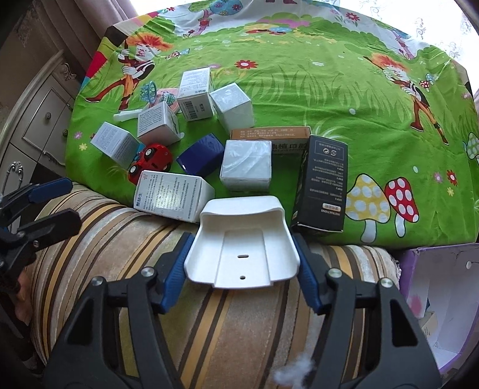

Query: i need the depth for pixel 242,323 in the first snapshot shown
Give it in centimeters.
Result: I'd say 8.9 centimeters.
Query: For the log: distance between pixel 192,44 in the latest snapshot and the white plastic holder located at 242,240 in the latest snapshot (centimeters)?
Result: My estimate is 45.3 centimeters.
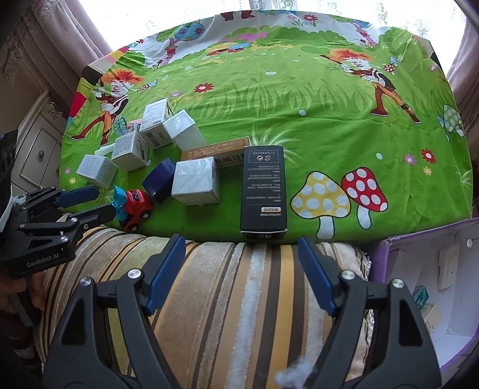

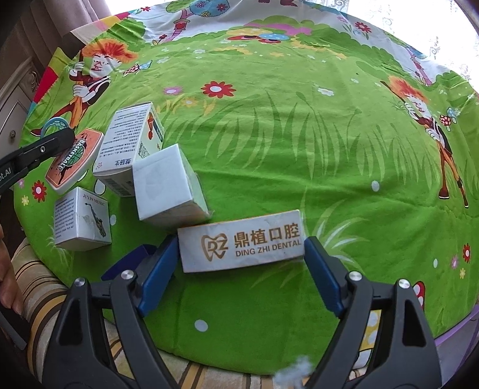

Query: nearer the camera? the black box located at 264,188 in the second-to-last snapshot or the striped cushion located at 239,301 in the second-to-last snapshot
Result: The striped cushion is in front.
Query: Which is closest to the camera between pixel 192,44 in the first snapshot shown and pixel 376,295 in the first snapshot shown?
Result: Pixel 376,295 in the first snapshot shown, by the look of it.
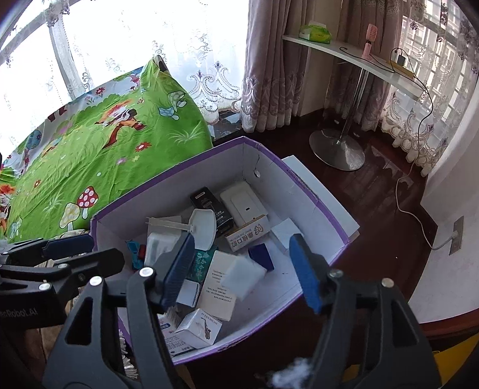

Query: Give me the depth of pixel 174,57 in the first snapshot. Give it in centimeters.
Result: Roughly 31.7 centimeters.
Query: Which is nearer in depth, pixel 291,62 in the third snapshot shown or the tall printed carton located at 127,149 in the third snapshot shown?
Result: It looks like the tall printed carton located at 127,149 in the third snapshot shown is nearer.
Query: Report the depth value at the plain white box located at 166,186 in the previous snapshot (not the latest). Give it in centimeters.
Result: 9.6 centimeters or so.
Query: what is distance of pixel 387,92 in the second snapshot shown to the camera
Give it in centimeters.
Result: Depth: 22.5 centimeters.
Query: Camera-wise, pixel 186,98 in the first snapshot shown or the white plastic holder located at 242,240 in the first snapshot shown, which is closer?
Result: The white plastic holder located at 242,240 in the first snapshot shown is closer to the camera.
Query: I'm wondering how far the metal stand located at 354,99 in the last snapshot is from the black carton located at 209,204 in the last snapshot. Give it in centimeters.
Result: Estimated: 102.2 centimeters.
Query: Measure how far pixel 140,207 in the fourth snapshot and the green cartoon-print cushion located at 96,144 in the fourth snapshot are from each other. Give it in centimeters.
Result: Around 24.7 centimeters, point to point.
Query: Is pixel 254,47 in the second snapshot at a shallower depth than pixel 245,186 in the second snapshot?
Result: no
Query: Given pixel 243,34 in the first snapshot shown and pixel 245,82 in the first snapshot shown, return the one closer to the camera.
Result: Pixel 245,82 in the first snapshot shown, by the look of it.
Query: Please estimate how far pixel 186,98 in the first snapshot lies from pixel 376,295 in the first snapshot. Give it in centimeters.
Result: Somewhere around 24.0 centimeters.
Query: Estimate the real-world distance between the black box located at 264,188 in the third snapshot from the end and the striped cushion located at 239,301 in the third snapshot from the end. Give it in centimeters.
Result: It's about 9.3 centimeters.
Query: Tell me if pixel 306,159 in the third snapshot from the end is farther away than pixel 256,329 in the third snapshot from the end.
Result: yes
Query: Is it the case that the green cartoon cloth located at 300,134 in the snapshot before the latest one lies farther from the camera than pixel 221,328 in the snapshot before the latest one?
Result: yes
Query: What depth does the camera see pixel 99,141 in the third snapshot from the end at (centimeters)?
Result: Pixel 99,141 in the third snapshot from the end sits about 31.7 centimeters away.
